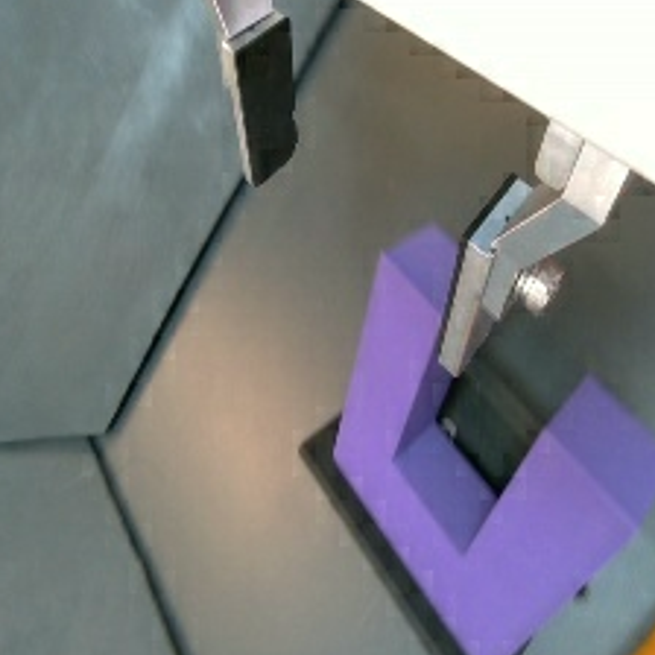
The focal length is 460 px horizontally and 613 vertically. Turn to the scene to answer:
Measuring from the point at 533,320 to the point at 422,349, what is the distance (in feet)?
0.307

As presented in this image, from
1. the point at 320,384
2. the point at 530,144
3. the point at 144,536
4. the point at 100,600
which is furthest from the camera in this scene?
the point at 144,536

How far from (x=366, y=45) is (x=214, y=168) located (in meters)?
0.118

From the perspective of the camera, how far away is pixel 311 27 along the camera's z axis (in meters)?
0.302

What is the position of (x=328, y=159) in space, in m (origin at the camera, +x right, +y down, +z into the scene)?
(0.001, -0.081, 0.295)

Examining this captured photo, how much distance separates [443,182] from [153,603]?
10.94 inches

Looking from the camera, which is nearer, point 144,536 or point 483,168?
point 483,168

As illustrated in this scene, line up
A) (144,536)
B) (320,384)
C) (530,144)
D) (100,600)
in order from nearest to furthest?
1. (530,144)
2. (320,384)
3. (100,600)
4. (144,536)

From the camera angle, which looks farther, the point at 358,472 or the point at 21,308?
the point at 21,308

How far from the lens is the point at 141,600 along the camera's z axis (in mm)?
307

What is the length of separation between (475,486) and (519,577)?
0.138ft

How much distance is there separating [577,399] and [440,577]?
8.5 cm

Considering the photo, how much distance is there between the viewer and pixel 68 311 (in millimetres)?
327

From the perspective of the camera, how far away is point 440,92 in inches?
10.41

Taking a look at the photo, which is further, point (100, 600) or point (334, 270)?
point (100, 600)

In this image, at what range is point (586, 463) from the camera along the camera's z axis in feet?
0.417

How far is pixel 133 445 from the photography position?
1.138ft

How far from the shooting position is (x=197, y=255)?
0.331 meters

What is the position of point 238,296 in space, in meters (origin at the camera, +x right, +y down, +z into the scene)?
(-0.062, -0.016, 0.316)

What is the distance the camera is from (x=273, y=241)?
308mm

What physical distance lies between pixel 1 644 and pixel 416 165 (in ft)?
1.111

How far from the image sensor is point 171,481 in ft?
1.063

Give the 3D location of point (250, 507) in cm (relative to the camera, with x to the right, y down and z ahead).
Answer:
(-4.9, 8.6, 28.9)
